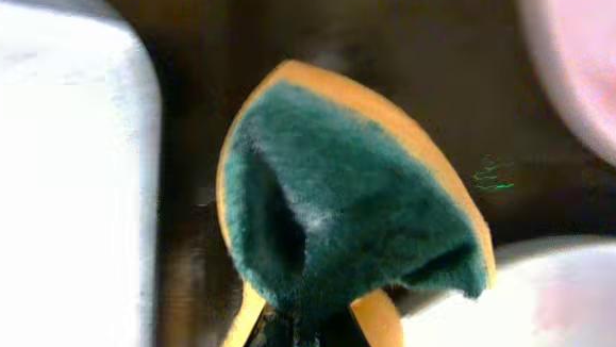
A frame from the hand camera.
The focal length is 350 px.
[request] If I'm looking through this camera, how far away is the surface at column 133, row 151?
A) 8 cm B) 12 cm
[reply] B
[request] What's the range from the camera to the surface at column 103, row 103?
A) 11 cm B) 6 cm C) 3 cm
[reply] A
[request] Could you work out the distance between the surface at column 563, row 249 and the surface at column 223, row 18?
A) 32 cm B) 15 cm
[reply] B
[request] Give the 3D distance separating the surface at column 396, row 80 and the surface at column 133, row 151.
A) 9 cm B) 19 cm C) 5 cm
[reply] A
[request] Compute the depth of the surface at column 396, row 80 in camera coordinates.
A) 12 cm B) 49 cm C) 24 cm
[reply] A
